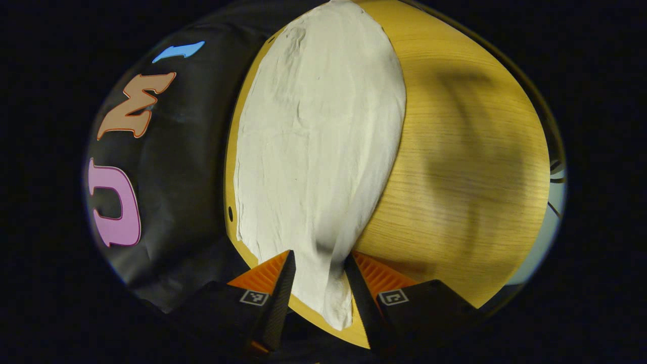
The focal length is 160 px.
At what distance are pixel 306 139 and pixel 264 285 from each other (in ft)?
0.540

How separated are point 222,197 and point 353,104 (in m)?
0.642

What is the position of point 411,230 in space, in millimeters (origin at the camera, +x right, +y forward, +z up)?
(66, 103, -39)

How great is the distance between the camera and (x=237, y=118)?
49.8cm

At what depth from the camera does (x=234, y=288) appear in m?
0.064

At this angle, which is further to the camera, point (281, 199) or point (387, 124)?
point (281, 199)

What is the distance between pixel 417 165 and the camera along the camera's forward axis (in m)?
0.100

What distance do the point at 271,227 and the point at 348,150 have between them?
18.7cm

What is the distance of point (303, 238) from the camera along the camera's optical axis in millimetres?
183

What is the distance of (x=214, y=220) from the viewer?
1.768ft

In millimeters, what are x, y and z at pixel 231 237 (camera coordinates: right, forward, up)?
(-371, 549, -241)

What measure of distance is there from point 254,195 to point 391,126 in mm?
273

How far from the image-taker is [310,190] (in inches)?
6.80

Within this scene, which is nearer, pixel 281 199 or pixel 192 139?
pixel 281 199

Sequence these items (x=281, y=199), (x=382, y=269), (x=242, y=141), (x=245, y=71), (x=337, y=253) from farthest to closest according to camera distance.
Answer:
(x=245, y=71) > (x=242, y=141) > (x=281, y=199) > (x=337, y=253) > (x=382, y=269)

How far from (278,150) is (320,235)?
14.4 centimetres

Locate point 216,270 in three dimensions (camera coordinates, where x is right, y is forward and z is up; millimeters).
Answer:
(-431, 460, -392)

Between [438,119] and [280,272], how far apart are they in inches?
6.71

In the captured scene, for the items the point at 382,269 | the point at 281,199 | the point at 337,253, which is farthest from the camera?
the point at 281,199

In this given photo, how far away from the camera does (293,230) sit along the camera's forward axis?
197 millimetres

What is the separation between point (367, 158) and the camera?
124 mm

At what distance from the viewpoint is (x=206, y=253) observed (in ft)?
1.541

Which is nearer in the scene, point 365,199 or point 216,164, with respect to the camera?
point 365,199
